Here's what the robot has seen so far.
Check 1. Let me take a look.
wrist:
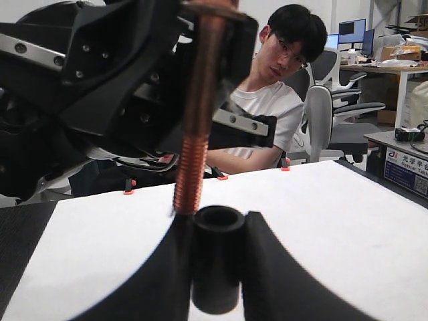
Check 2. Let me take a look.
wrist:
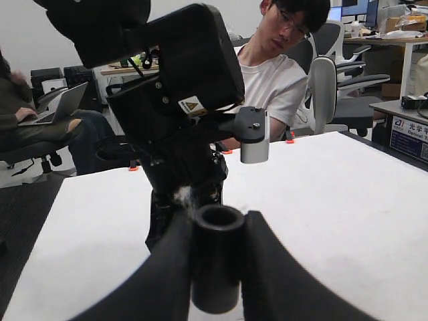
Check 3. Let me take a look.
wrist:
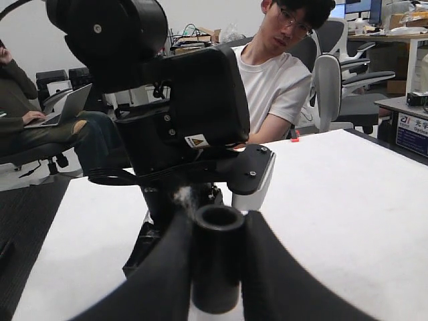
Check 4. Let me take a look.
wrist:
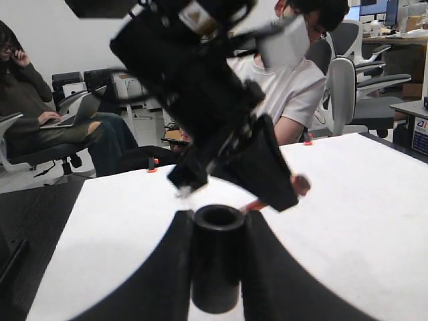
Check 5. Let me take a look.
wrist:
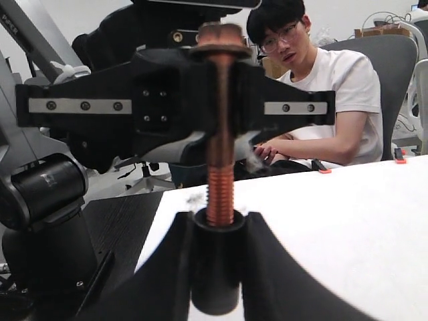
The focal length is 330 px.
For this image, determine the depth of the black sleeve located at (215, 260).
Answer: 10.4 cm
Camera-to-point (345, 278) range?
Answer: 37.3 cm
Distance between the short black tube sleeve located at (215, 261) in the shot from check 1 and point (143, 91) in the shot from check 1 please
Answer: 8.4 cm
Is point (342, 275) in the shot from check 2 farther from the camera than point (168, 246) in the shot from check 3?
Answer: Yes
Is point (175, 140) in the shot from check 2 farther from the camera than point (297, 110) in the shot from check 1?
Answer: No
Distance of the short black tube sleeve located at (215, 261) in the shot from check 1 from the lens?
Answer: 10.2 cm
